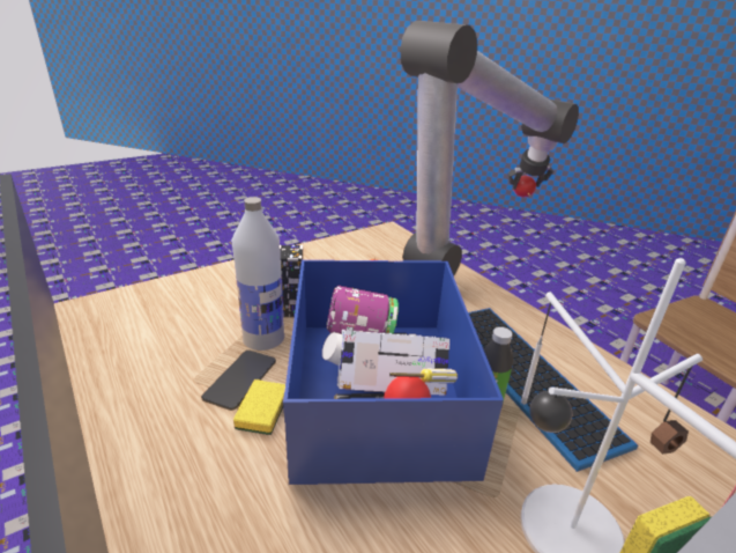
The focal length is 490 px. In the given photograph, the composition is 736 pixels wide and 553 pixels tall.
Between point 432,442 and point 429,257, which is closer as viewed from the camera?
point 432,442

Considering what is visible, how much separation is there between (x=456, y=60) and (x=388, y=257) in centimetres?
61.3

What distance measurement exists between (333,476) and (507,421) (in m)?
0.330

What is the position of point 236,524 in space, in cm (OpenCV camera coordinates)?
(-18.3, 34.5, 68.3)

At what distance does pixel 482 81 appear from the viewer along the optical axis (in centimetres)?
98.6

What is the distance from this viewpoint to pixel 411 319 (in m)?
1.084

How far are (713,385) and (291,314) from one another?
2117mm

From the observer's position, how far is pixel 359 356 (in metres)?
0.796

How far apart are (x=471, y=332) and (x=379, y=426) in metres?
0.233

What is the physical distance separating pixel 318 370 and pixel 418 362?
0.782 ft

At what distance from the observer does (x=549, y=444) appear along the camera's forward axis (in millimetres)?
828

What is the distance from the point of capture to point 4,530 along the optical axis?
4.981 feet

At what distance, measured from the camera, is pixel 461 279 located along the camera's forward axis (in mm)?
1298

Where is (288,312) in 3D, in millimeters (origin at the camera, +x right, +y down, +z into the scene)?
(-180, 83, 1107)

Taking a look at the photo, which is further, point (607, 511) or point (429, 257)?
point (429, 257)

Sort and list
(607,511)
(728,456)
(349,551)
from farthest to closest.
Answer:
1. (728,456)
2. (607,511)
3. (349,551)

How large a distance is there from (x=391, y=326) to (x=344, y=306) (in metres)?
0.091

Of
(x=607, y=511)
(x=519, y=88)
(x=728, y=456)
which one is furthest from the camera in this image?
(x=519, y=88)

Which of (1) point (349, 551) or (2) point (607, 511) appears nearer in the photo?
(1) point (349, 551)

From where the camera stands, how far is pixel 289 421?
0.673m

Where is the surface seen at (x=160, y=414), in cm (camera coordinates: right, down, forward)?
(-36.0, 24.0, 85.0)

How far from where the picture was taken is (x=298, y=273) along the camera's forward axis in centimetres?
105.7

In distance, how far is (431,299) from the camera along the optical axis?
1059mm
